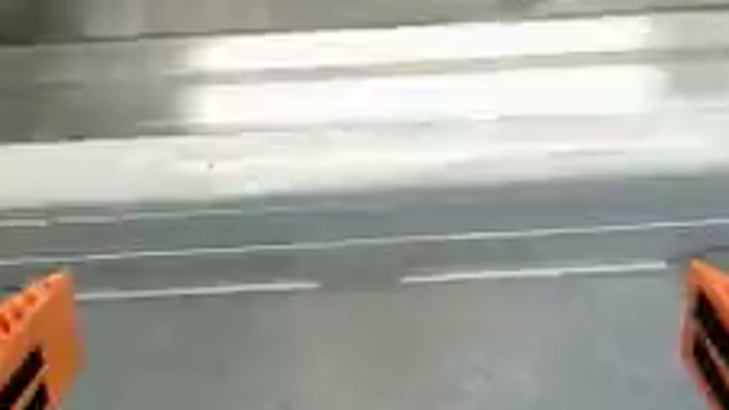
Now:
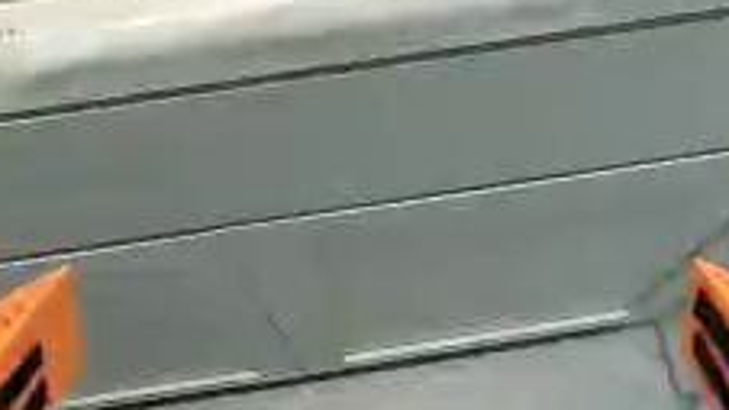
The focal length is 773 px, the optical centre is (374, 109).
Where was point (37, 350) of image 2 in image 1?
on the gripper
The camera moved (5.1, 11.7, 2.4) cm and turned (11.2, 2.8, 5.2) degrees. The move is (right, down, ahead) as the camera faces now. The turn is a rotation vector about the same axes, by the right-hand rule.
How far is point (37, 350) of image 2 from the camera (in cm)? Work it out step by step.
Match in image 1: it moves with the camera, so can't triangulate
Depth by eye ≈ 16.3 cm
